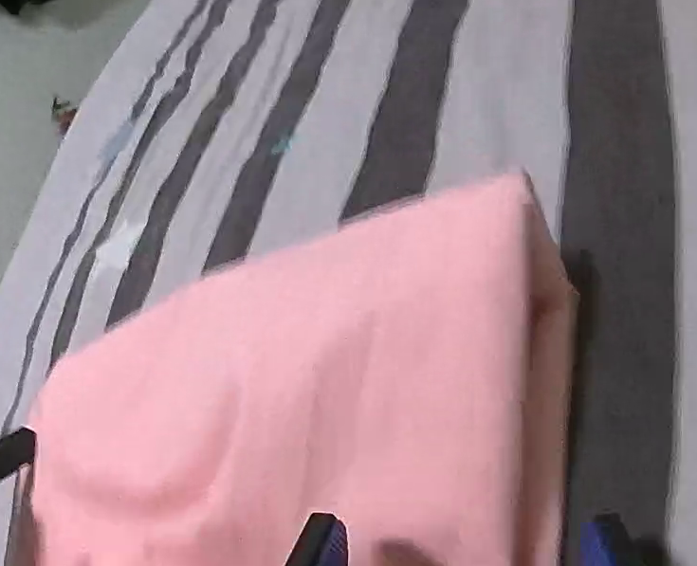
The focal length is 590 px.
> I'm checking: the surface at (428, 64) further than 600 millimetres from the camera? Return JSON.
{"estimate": false}
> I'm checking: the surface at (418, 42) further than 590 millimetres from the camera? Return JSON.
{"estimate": false}
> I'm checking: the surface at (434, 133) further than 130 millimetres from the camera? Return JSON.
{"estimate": true}
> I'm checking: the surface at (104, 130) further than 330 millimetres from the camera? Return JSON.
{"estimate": true}
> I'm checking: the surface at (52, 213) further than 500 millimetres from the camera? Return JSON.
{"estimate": true}
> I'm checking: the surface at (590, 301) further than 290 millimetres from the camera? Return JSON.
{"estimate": false}
